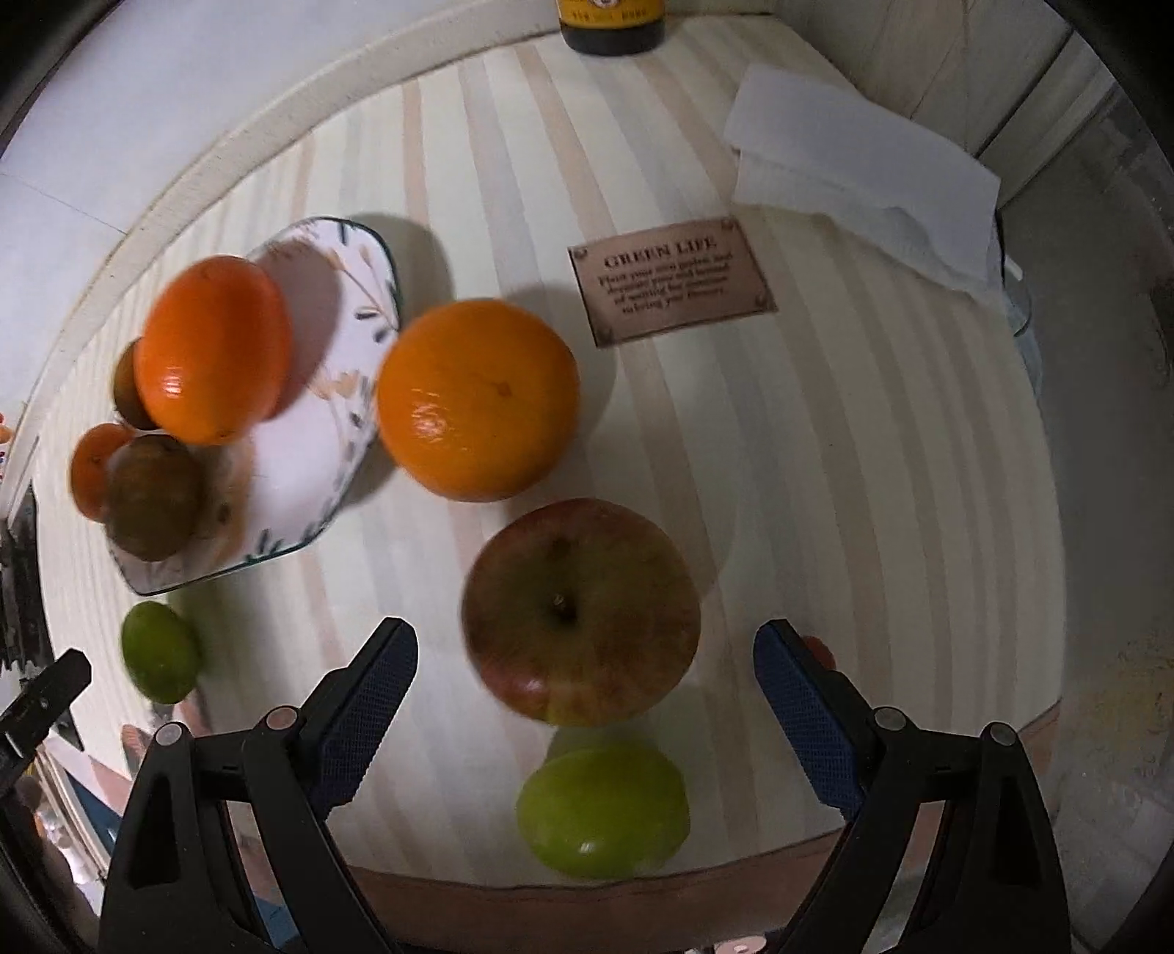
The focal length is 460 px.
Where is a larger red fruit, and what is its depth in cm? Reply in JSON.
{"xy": [580, 610], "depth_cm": 10.2}
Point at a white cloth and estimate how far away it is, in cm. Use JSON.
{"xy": [821, 150], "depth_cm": 13.4}
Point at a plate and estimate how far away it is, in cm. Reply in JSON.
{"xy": [279, 485], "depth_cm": 17.1}
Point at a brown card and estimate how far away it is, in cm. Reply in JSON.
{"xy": [687, 273], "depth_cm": 15.9}
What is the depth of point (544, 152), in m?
0.169
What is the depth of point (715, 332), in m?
0.157
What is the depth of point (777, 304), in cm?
15.4
